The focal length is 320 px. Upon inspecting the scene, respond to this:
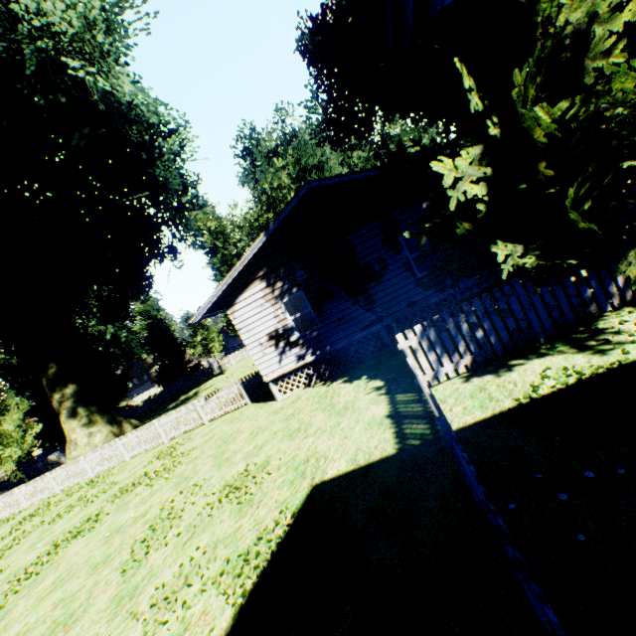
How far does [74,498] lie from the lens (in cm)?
1462

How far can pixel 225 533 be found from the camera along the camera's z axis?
237 inches

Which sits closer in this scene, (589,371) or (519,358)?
(589,371)

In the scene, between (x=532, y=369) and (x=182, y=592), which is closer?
(x=182, y=592)

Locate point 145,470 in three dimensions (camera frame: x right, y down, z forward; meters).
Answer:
(-7.07, 6.25, 13.03)

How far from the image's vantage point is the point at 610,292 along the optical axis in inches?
258

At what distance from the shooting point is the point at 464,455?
9.48 feet

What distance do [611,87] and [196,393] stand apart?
3434 centimetres

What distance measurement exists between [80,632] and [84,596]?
3.97 ft

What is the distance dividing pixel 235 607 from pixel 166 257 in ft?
122

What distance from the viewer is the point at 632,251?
524 cm

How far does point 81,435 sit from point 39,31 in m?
24.4

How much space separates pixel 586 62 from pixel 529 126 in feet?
6.30

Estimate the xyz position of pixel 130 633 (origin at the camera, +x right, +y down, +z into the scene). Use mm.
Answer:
(-2812, 4736, 4773)

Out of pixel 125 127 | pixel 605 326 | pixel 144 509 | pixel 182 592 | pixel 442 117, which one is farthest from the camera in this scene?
pixel 125 127

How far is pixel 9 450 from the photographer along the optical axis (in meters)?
20.2

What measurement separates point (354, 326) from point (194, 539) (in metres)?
8.01

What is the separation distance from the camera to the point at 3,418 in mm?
20688

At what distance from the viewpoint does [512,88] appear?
675 cm

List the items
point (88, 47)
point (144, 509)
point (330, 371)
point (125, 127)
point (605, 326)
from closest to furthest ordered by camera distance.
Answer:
1. point (605, 326)
2. point (144, 509)
3. point (330, 371)
4. point (88, 47)
5. point (125, 127)

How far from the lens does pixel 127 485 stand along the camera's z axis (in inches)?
481

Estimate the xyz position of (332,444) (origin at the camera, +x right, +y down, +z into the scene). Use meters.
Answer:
(0.33, 2.88, 7.22)

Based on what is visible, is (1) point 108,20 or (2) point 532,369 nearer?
(2) point 532,369
